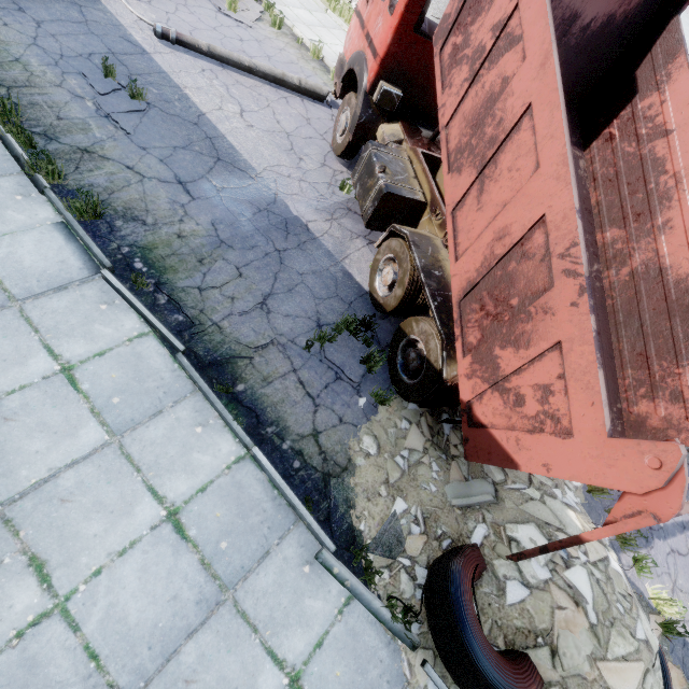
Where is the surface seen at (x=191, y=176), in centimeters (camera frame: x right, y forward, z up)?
(-270, 606, 296)

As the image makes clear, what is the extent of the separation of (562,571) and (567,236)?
12.8 feet

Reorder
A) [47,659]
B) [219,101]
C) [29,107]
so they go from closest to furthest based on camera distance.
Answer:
[47,659], [29,107], [219,101]

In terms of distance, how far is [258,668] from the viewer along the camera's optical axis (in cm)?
328

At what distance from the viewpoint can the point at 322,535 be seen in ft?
12.9

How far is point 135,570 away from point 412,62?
8.56 meters

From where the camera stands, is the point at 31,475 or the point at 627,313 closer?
the point at 31,475

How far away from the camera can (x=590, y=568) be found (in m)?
4.21

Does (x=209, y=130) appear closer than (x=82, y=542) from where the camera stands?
No

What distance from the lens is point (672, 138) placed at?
4.68 meters

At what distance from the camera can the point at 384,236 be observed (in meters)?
5.83

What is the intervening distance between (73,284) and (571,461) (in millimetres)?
5715

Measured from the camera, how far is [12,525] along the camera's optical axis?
309 cm

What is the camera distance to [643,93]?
5012mm

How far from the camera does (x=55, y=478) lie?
11.0 feet

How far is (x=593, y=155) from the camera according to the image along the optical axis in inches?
220

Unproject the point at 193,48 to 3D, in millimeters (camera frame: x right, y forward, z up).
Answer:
(-3442, 7840, 6725)

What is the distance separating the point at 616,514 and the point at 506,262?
7.53ft

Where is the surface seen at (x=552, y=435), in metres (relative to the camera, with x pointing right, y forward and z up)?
(1.76, 2.90, -0.77)

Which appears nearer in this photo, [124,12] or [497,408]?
[497,408]

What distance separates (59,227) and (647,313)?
8117 mm

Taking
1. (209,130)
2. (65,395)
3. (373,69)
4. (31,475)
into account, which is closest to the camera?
(31,475)

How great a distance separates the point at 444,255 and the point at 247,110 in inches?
232
